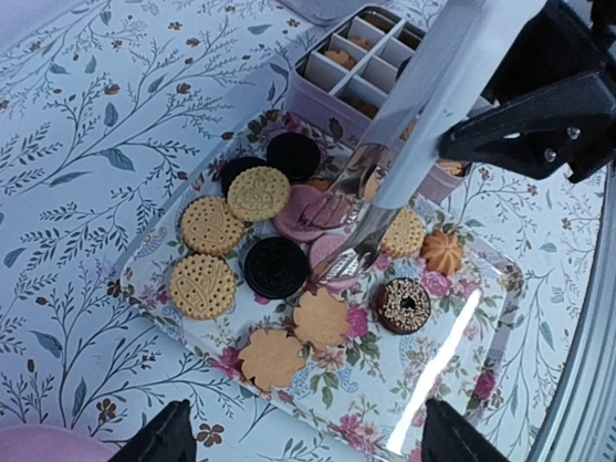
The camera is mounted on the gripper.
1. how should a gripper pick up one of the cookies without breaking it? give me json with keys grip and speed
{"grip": "light, by the edges", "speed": "slow"}
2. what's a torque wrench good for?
it lets you tighten a bolt to a set torque so it isn't too loose or too tight.
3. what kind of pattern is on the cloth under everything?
leafy sprigs and branches
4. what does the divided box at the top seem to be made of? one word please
plastic
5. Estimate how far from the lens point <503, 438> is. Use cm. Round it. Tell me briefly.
27 cm or so.
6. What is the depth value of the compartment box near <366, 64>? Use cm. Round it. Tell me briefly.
Approximately 34 cm.
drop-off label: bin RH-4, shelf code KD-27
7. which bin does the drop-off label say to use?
bin RH-4
